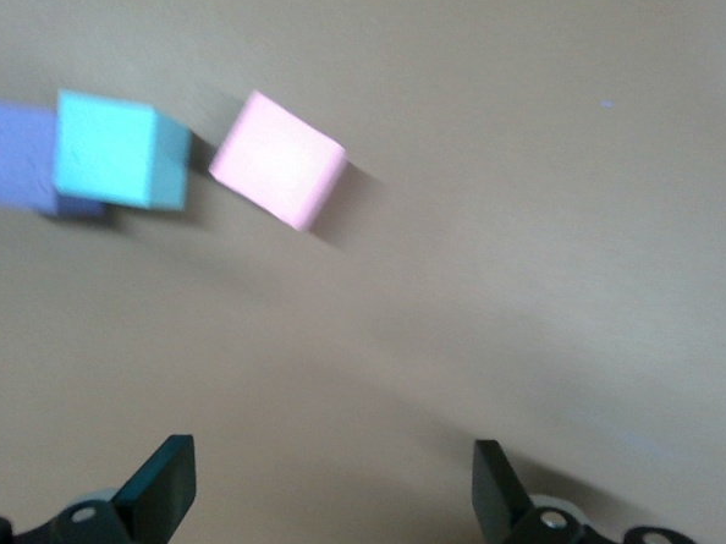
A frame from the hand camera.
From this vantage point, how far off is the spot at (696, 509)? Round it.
16 inches.
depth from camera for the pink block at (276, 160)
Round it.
12 inches.
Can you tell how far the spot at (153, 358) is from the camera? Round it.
15 inches.
